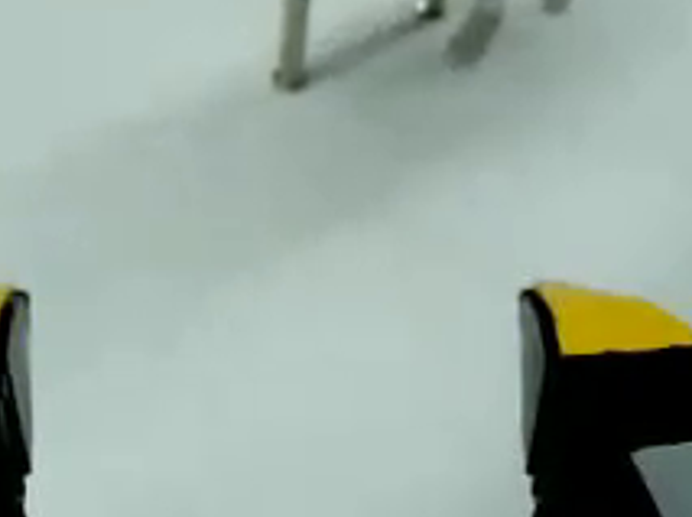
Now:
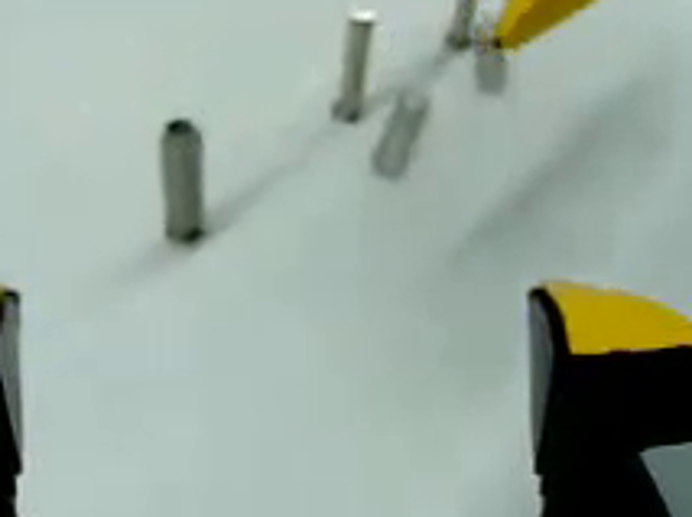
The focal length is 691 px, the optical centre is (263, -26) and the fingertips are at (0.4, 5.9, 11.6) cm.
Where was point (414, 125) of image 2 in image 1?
[488, 27]
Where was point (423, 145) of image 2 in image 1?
[495, 45]
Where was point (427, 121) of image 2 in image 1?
[499, 26]
